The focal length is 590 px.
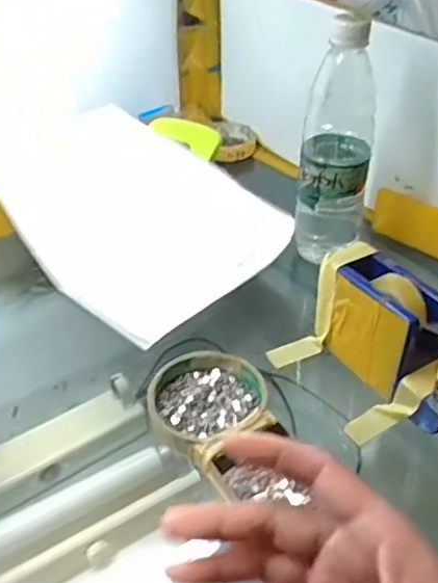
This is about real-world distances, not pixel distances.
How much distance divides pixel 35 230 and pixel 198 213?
0.517 ft

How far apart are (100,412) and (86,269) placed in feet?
0.519

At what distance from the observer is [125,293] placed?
551 mm

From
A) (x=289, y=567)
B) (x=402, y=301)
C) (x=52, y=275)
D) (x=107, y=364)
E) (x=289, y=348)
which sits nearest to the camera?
(x=289, y=567)

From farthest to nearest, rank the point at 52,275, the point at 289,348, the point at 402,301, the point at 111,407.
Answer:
the point at 111,407, the point at 52,275, the point at 289,348, the point at 402,301

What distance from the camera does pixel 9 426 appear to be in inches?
25.51

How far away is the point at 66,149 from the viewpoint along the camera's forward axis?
661mm

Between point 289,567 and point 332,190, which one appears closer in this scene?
point 289,567

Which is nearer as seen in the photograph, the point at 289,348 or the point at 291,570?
the point at 291,570

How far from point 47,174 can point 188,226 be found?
0.165 m

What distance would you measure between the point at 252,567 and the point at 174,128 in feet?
1.758

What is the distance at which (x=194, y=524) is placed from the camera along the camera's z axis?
10.07 inches

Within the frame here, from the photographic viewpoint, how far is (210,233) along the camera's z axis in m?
0.590

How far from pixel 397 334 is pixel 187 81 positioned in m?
0.596

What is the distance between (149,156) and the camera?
0.657 metres

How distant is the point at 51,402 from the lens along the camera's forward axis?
68.5cm

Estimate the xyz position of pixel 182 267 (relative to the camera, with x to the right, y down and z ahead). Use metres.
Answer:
(-0.035, -0.024, 0.575)

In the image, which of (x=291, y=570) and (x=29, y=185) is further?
(x=29, y=185)

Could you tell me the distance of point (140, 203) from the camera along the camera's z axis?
607mm

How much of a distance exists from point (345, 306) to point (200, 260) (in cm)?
18.0

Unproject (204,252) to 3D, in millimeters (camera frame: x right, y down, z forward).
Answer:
(-14, -39, 583)

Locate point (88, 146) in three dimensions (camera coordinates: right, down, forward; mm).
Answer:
(-147, -165, 669)

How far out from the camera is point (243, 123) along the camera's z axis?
0.854m
